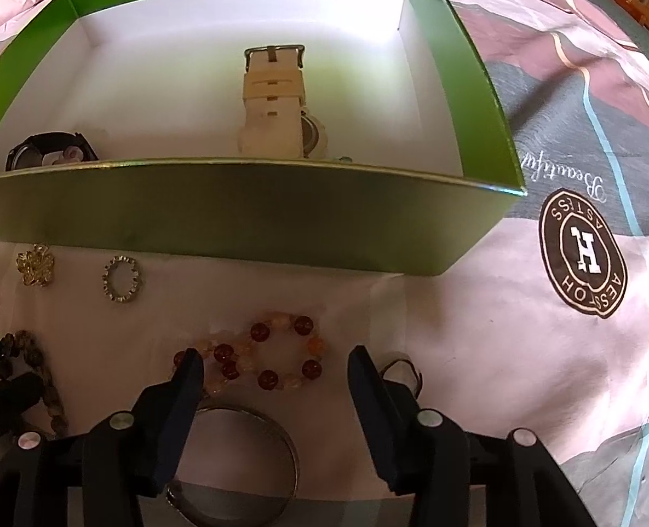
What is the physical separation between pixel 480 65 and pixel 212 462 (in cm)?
18.8

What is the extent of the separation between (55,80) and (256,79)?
212 mm

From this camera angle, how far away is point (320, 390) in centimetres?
13.0

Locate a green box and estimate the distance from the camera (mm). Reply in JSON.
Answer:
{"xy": [229, 211], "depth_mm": 103}

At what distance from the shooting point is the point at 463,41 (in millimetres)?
110

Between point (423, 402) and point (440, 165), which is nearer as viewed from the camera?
point (423, 402)

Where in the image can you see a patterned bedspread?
(585, 143)

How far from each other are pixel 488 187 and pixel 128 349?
151mm

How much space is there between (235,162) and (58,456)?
89 mm

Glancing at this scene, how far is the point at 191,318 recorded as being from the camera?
136 mm

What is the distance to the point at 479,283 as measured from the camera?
15.0 cm

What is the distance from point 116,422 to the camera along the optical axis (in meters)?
0.065

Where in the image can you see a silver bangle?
(243,472)

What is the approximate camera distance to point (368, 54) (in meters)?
0.203

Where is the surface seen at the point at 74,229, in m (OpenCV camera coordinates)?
(-0.111, -0.016, 0.120)

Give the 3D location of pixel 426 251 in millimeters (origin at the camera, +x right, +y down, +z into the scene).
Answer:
(39, -5, 124)

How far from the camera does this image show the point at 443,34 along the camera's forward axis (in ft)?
0.430

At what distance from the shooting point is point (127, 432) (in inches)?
2.46

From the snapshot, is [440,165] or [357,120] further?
[357,120]

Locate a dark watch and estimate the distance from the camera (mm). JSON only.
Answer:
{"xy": [51, 148], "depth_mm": 147}

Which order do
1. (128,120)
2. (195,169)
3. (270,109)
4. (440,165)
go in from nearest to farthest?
(195,169) → (270,109) → (440,165) → (128,120)

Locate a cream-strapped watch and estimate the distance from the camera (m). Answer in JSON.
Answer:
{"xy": [275, 104], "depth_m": 0.108}
